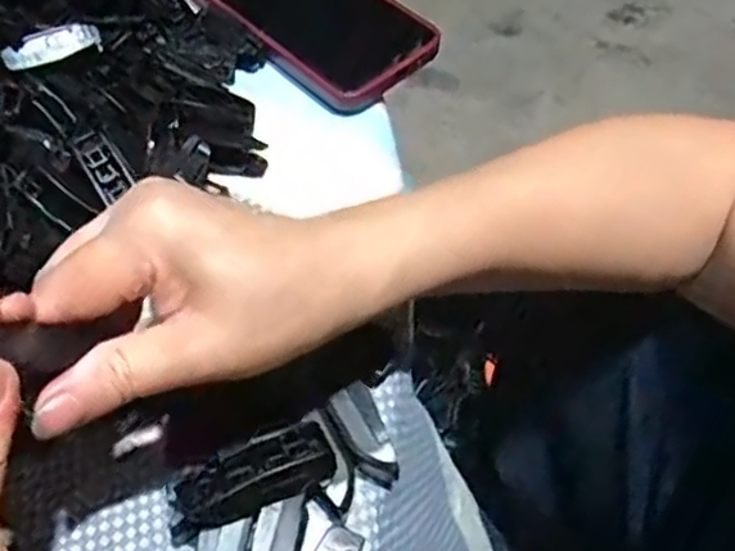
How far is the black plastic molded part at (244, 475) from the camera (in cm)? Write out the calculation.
Edges: (174, 510), (328, 441)
Real size ≈ 6.1 cm
Size in the image = √((328 − 174)² + (510 − 441)²) = 169 px
Focal length ≈ 780 px
Depth = focal length × real size ÷ size in the image = 780 × 6.1 ÷ 169 = 28.2 cm
